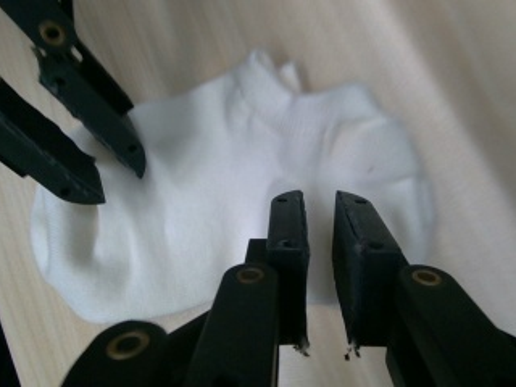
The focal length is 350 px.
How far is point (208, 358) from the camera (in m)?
0.047
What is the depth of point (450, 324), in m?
0.054
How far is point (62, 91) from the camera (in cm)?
9.8
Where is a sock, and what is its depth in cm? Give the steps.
Location: (224, 186)
Opposite edges: (52, 283), (403, 129)
Size in the image = sqrt((403 - 52)^2 + (283 - 129)^2) = 383 px
Physical size ≈ 14.4 cm
Depth = focal length * physical size / size in the image = 350 * 14.4 / 383 = 13.2 cm
